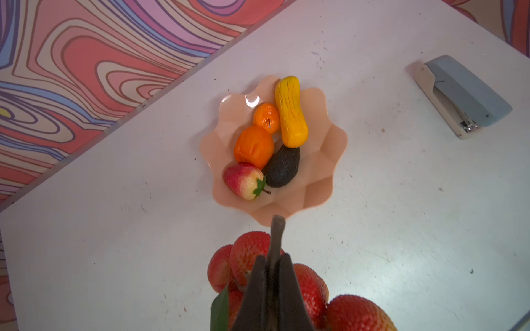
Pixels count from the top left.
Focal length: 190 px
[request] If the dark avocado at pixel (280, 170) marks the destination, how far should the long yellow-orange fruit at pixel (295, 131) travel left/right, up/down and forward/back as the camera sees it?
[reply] Left 23 millimetres, down 60 millimetres, forward 14 millimetres
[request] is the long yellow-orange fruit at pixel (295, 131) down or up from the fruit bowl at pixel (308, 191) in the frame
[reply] Up
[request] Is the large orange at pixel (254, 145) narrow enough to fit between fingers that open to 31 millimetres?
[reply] No
